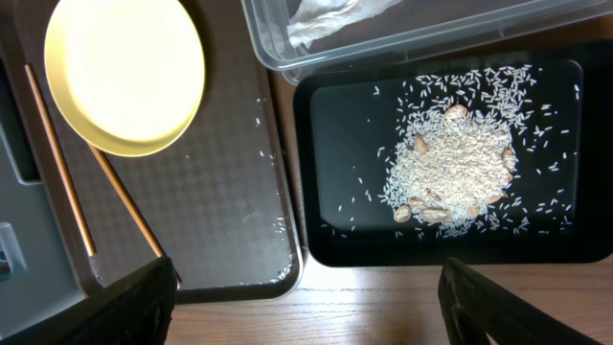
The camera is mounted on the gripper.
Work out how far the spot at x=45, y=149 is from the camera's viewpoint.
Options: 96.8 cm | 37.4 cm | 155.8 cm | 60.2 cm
37.4 cm

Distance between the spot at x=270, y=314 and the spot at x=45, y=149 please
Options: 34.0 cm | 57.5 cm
34.0 cm

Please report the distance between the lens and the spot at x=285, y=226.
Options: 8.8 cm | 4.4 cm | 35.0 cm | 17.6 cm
35.0 cm

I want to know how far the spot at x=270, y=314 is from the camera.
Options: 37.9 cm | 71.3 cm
37.9 cm

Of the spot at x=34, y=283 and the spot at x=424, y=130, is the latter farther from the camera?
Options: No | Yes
No

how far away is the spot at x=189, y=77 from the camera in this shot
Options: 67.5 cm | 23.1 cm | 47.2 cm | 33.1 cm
33.1 cm

